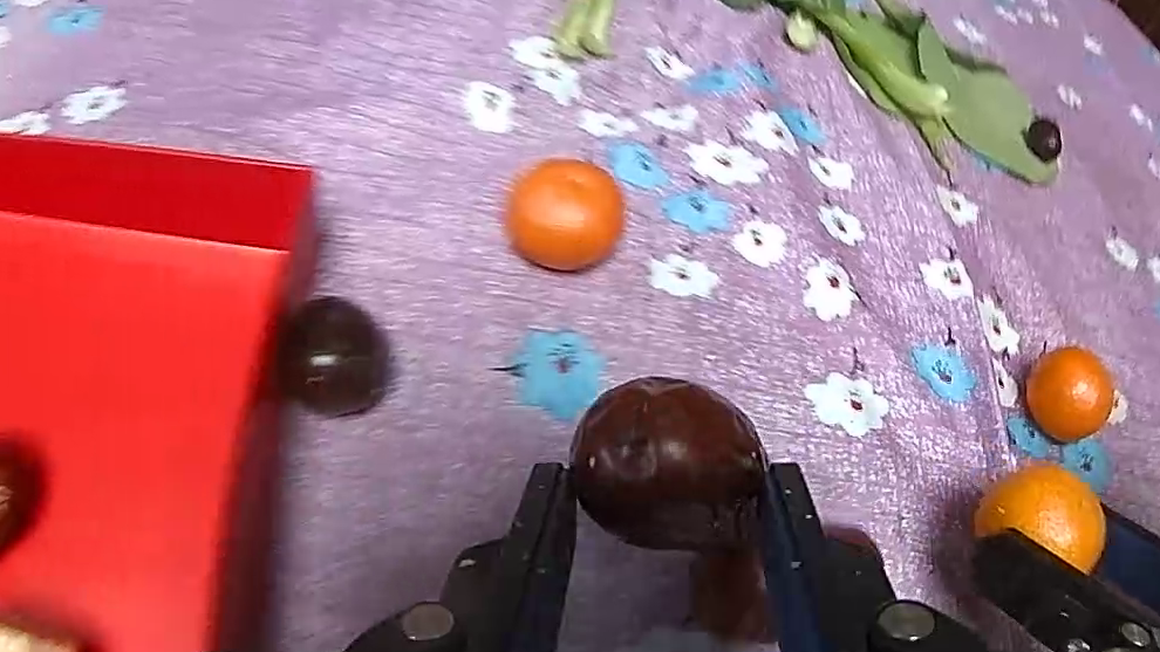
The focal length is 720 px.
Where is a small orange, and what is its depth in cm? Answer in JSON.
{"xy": [563, 208], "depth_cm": 19.5}
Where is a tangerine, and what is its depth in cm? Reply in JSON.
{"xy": [1070, 388], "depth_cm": 20.8}
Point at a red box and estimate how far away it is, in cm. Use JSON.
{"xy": [87, 297], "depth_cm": 15.0}
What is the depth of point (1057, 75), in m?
0.432
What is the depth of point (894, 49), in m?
0.340
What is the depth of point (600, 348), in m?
0.197
